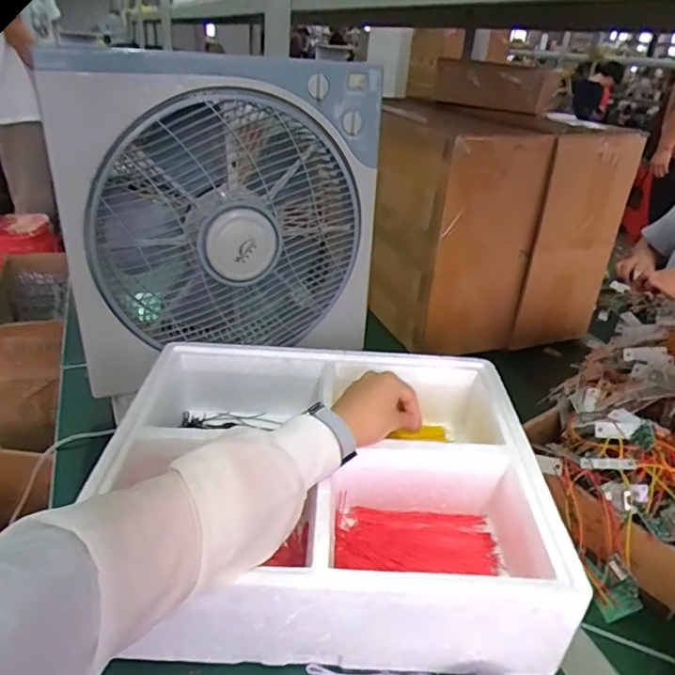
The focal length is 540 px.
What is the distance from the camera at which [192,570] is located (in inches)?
13.40

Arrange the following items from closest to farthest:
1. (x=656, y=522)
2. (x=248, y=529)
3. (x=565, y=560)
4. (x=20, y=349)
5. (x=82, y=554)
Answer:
1. (x=82, y=554)
2. (x=248, y=529)
3. (x=565, y=560)
4. (x=656, y=522)
5. (x=20, y=349)

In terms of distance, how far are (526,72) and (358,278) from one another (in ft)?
1.648

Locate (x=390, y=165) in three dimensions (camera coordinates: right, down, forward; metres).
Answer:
(0.083, -0.267, 0.841)

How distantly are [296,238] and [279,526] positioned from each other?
1.279 feet

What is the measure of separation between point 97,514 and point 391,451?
0.909 feet

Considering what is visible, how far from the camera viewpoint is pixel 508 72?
3.035 feet

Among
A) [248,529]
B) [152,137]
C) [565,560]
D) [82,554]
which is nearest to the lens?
[82,554]

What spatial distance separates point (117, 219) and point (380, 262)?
47.4 cm

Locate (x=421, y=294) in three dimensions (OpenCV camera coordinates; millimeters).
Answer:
(129, -65, 826)

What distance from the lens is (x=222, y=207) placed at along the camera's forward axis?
61.3 cm

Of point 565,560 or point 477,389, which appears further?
point 477,389

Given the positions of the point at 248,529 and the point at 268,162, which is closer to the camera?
the point at 248,529

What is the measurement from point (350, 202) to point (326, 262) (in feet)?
0.271

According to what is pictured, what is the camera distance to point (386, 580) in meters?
0.394

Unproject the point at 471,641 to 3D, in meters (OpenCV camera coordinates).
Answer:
(0.102, 0.231, 0.410)

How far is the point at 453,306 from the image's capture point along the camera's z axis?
0.831 metres

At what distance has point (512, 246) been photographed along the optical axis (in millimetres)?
825

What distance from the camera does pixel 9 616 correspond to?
0.263 meters

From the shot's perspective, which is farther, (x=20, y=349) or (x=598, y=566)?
(x=20, y=349)

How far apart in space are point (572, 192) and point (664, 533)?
51.7cm

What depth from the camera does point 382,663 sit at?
0.423 metres

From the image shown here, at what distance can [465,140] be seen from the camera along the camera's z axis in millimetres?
732
